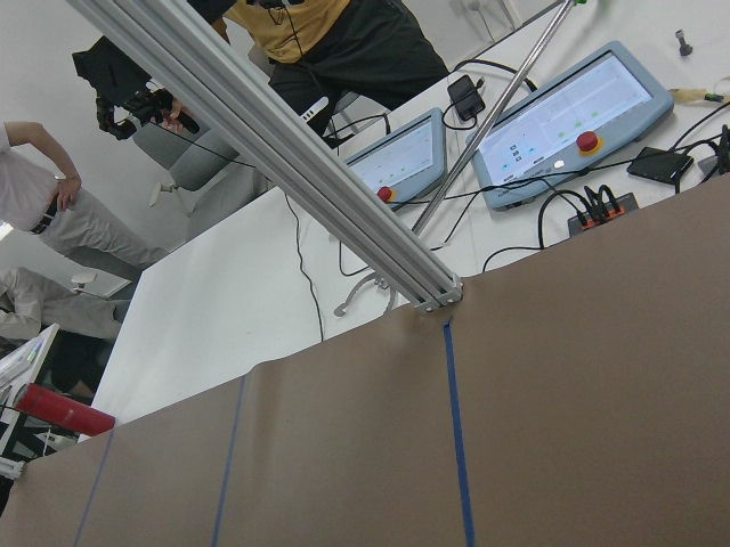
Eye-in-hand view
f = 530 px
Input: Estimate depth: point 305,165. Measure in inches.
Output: Somewhere near 20.6in.
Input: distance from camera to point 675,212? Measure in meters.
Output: 0.564m or so.
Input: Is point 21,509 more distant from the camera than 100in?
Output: No
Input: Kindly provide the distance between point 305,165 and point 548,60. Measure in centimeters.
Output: Roughly 70.5cm.
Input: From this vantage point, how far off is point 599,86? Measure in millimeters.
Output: Looks like 847mm.
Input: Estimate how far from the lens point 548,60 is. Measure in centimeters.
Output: I'd say 101.2cm.
